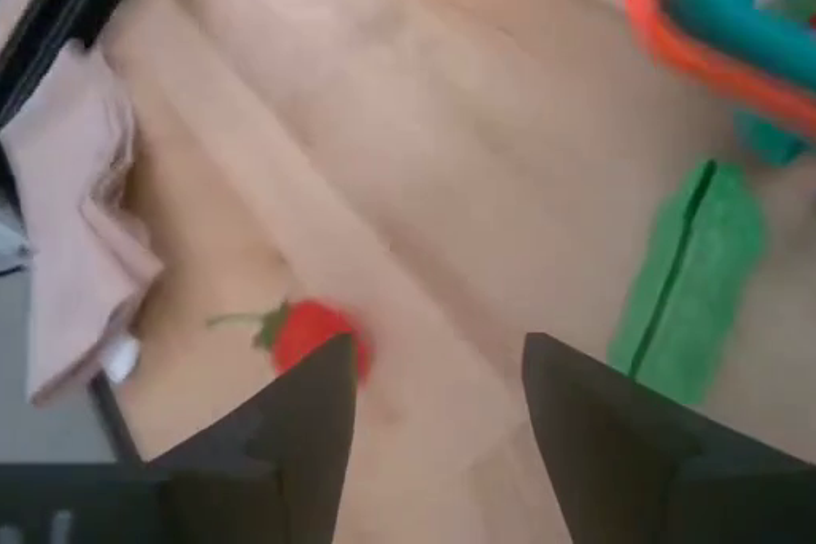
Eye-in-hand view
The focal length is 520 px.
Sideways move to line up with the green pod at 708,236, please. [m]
right: 0.088 meters
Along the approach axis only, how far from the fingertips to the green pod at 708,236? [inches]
approximately 2.3 inches
